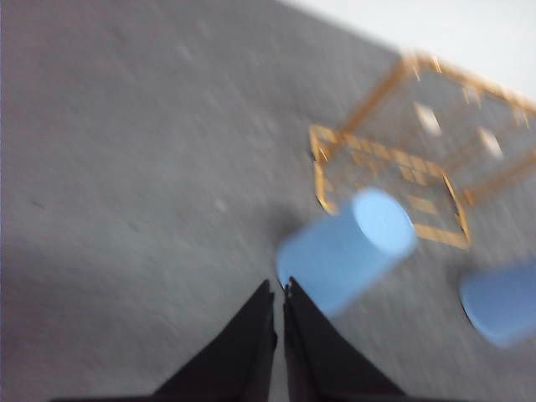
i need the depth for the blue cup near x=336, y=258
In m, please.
0.303
